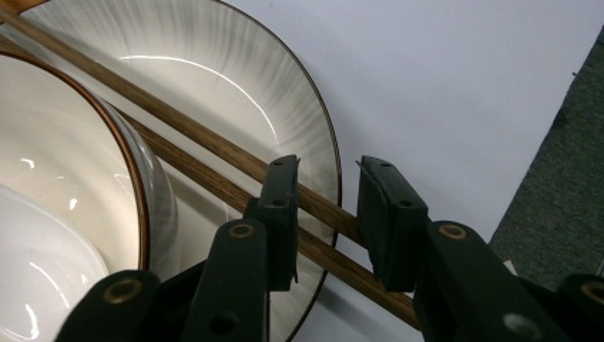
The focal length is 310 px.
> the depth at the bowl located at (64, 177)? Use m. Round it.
About 0.13 m.
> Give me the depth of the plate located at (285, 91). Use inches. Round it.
The depth is 5 in.
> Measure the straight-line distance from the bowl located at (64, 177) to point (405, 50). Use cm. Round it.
Just about 17 cm.
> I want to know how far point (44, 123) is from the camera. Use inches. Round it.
Depth: 4 in.
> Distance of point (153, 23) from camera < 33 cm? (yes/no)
Yes.
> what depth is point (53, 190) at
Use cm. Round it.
Approximately 13 cm.
